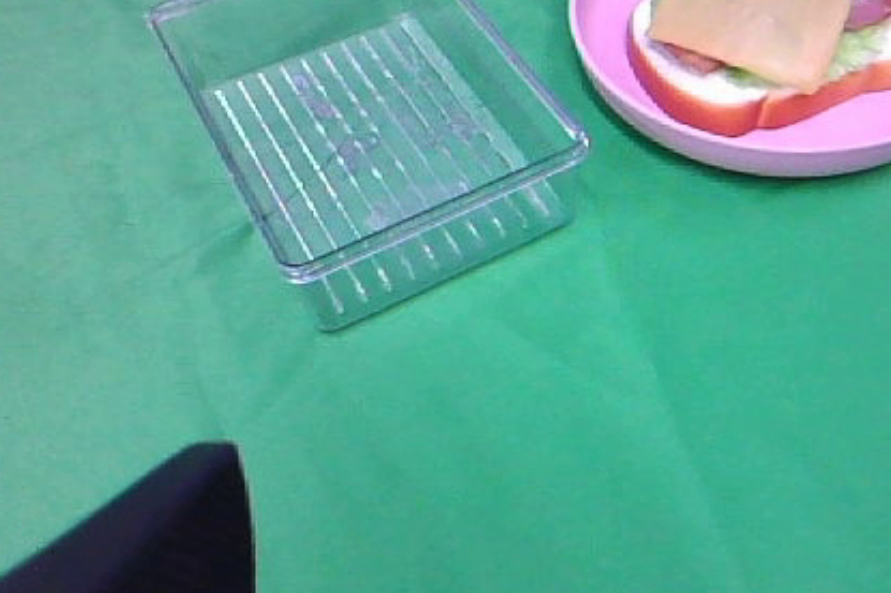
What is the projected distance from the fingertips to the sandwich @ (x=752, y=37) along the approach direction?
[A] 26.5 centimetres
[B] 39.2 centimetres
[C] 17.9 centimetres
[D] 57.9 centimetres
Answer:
B
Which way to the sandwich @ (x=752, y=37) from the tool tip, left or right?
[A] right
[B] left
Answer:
A
